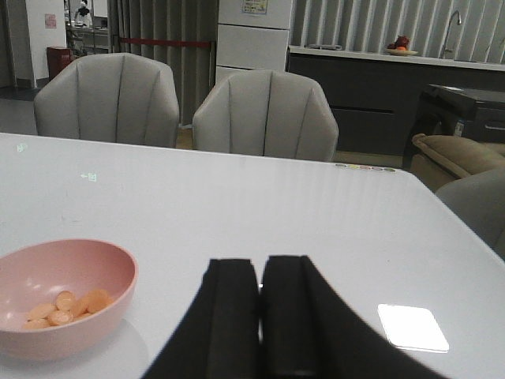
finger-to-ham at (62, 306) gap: 13 inches
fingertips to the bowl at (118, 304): 4 inches left / 5 inches down / 6 inches forward
